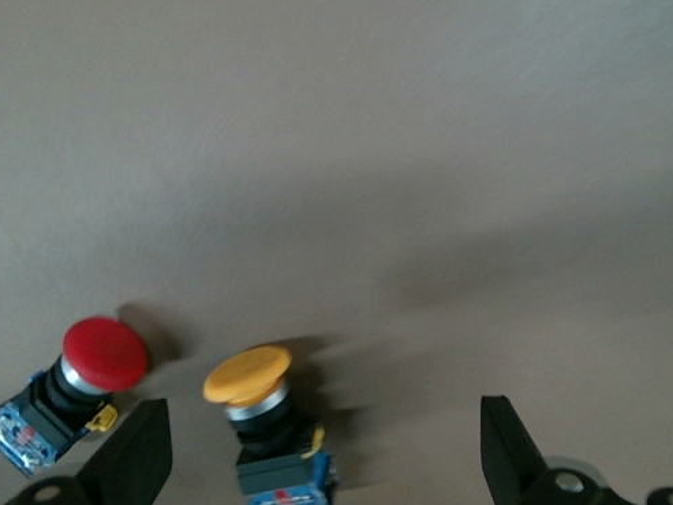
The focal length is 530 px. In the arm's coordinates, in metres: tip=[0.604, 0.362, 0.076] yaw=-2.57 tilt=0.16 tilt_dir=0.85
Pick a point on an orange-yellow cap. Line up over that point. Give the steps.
Orange-yellow cap: pixel (250, 376)
Spot straight below the gripper: (362, 319)
Offset right in the picture ~ -0.045 m
Offset up in the picture ~ -0.018 m
Picture right, in the arm's axes = (cos(yaw), sin(yaw)) = (cos(-2.57), sin(-2.57)) = (-0.841, -0.541)
Picture up, in the arm's axes = (-sin(yaw), cos(yaw)) = (0.541, -0.841)
Move = offset right * picture right + offset up * picture up = -0.045 * (-0.841, -0.541) + (-0.018) * (0.541, -0.841) = (0.028, 0.039) m
Goal = tip + move = (0.604, 0.362) + (0.028, 0.039) = (0.632, 0.401) m
Length of the move = sqrt(0.028**2 + 0.039**2) = 0.048 m
Lined up before moving (within 0.02 m)? 0.048 >= 0.02, so no
